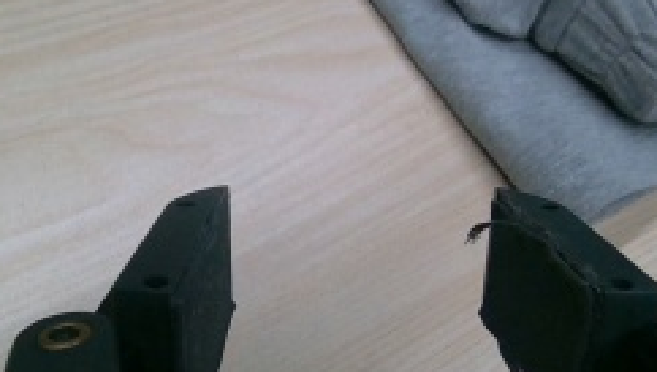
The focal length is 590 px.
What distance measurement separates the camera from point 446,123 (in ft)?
0.662

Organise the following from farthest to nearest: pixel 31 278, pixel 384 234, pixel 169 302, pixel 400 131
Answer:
1. pixel 400 131
2. pixel 384 234
3. pixel 31 278
4. pixel 169 302

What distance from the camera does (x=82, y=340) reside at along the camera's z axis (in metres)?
0.068

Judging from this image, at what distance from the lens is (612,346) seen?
0.074 m

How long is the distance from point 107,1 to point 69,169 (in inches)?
2.67

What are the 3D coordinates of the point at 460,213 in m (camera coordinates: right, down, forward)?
(0.041, 0.009, 0.184)

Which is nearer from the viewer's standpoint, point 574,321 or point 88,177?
point 574,321

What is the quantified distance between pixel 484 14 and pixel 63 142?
146 mm

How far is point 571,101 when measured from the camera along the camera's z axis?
0.672ft

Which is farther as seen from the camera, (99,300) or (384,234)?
(384,234)

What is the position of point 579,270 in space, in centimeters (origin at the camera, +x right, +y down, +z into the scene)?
(3.3, 1.1, 7.8)

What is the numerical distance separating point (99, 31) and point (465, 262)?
0.452ft

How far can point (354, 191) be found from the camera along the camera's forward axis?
180 mm

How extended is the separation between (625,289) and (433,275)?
98 millimetres

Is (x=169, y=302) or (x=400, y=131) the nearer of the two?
(x=169, y=302)

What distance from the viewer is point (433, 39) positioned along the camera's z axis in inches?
8.11

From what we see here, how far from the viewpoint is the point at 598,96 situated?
8.20 inches

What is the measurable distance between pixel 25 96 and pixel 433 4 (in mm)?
139

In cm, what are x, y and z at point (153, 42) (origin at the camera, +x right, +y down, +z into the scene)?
(-5.8, -4.7, 19.4)

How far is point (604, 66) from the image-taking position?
20.1 centimetres

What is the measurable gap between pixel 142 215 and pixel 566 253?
116 millimetres

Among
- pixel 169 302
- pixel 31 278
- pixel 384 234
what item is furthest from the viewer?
pixel 384 234

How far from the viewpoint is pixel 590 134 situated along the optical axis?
20.3 cm
